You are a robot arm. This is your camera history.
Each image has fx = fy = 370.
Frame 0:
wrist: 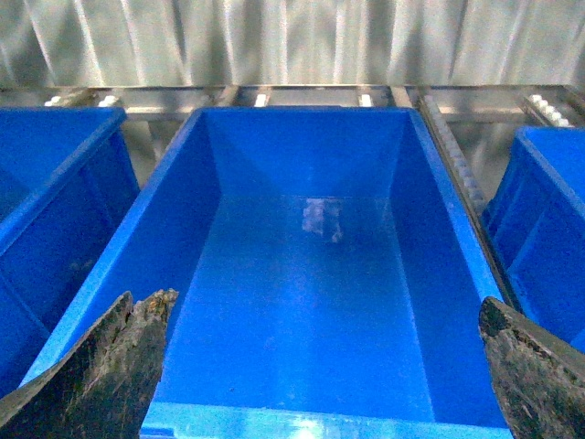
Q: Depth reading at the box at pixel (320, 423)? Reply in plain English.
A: Roughly 22.1 cm.
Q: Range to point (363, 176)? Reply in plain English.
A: Around 65.3 cm.
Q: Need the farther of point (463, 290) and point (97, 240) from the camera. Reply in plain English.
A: Point (97, 240) is more distant.
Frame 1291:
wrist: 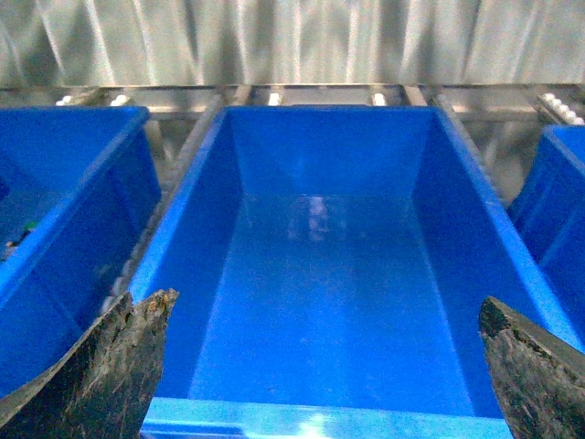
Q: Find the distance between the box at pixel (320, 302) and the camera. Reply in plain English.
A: I'd say 51.7 cm.
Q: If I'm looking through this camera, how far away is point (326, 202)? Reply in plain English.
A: The camera is 70.4 cm from point (326, 202).
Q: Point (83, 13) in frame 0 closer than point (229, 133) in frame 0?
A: nope
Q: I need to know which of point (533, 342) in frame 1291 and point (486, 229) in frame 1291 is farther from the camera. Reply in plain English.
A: Point (486, 229) in frame 1291, I'd say.
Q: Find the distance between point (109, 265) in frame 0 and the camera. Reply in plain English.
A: The camera is 33.1 cm from point (109, 265) in frame 0.
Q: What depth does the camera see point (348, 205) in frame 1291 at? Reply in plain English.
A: It's about 69.2 cm away.
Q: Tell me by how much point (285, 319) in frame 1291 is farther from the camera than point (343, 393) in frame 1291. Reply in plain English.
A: Approximately 8.1 cm.
